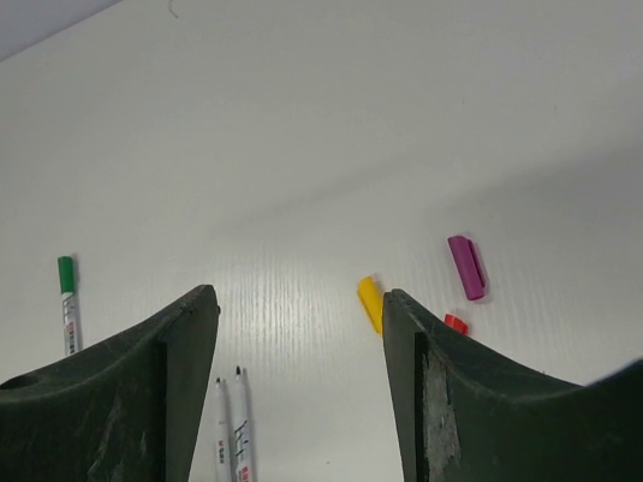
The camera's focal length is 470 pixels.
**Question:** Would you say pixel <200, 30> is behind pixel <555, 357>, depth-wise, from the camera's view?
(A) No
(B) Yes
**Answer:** (B)

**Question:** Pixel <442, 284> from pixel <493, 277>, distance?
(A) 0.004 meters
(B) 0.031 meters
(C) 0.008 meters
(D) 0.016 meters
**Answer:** (B)

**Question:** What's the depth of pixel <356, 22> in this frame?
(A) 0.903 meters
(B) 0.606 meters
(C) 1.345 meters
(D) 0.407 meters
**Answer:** (D)

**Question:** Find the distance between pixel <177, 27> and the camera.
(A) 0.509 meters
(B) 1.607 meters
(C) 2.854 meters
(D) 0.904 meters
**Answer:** (A)

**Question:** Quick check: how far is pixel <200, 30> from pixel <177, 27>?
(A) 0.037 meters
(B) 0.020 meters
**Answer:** (A)

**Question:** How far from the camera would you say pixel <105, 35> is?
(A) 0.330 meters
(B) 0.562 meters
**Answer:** (B)

